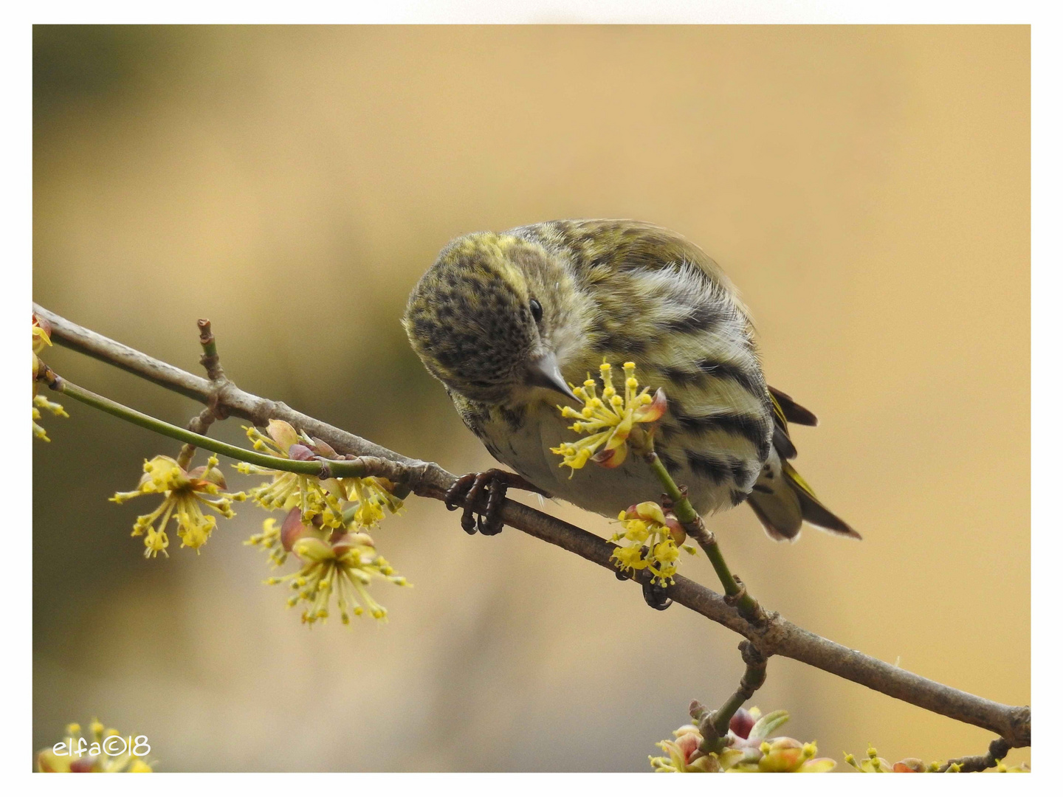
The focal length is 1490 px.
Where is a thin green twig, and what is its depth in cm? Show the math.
Location: (202, 439)
Edge pixels: (43, 378), (365, 474)
Size in the image = sqrt((365 - 43)^2 + (474 - 378)^2) = 336 px
True size: about 5.1 cm
Depth = focal length * true size / size in the image = 1490 * 5.1 / 336 = 22.6 cm
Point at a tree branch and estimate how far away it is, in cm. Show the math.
Location: (576, 542)
Edge pixels: (40, 311), (1023, 736)
Size in the image = sqrt((1023 - 40)^2 + (736 - 311)^2) = 1071 px
True size: about 19.0 cm
Depth = focal length * true size / size in the image = 1490 * 19.0 / 1071 = 26.4 cm
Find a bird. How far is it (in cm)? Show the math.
Location: (596, 318)
Edge pixels: (421, 277), (858, 535)
Size in the image = sqrt((858 - 421)^2 + (535 - 277)^2) = 507 px
True size: about 9.8 cm
Depth = focal length * true size / size in the image = 1490 * 9.8 / 507 = 28.8 cm
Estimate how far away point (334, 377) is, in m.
0.347
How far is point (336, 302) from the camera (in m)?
0.351
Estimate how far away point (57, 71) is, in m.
0.297
